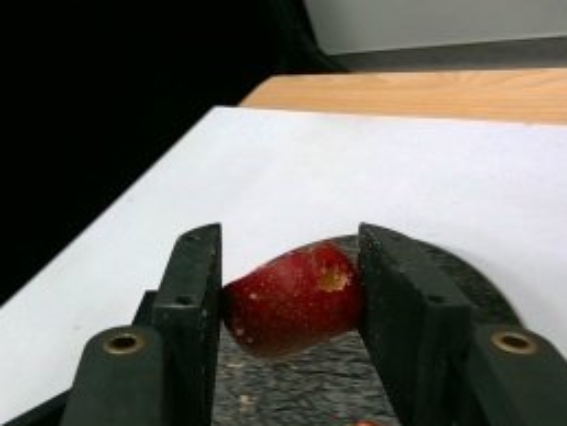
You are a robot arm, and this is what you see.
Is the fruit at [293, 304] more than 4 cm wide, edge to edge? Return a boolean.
False
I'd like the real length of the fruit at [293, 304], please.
At full length, the fruit at [293, 304] measures close to 2.8 cm.
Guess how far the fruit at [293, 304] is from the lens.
From the viewpoint of this photo, the fruit at [293, 304] is 9.3 cm away.
